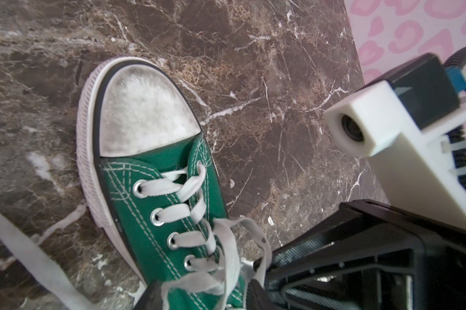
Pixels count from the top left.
Q1. Bucketing x into two bins where bin 0 is the left half, which does the scuffed white toe cap at pixel (148, 120) fall in, column 1 or column 0?
A1. column 0

Q2. Where should a robot be, right or left of the scuffed white toe cap at pixel (148, 120), to pull it away from the side edge of the picture it's nearest?
A2. right

